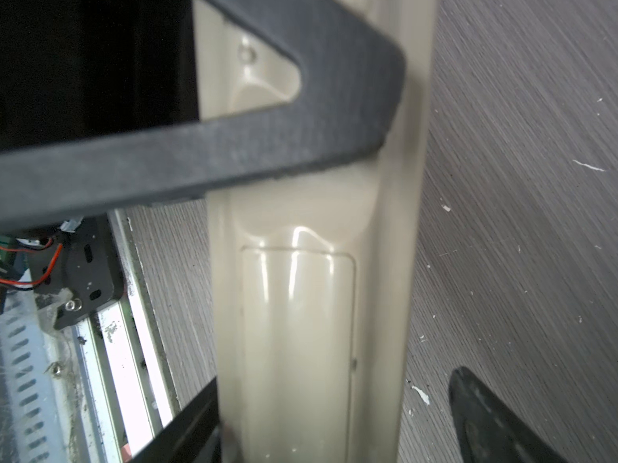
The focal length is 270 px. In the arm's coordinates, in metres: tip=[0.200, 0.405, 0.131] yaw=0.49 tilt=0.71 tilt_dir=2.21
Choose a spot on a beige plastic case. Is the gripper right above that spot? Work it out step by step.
Beige plastic case: at (314, 238)
Spot straight below the gripper: (361, 334)
Error right in the picture ≈ 0.001 m
Error up in the picture ≈ 0.038 m
Picture right, in the arm's axes = (cos(yaw), sin(yaw)) = (cos(0.49), sin(0.49)) = (0.882, 0.471)
Picture up, in the arm's axes = (-sin(yaw), cos(yaw)) = (-0.471, 0.882)
Move = error right × picture right + error up × picture up = 0.001 × (0.882, 0.471) + 0.038 × (-0.471, 0.882) = (-0.017, 0.034) m
Target = tip + move = (0.200, 0.405) + (-0.017, 0.034) = (0.183, 0.439) m
Distance to move = √((-0.017)² + 0.034²) = 0.038 m
Lined up (within 0.02 m)? 0.038 ≥ 0.02, so no
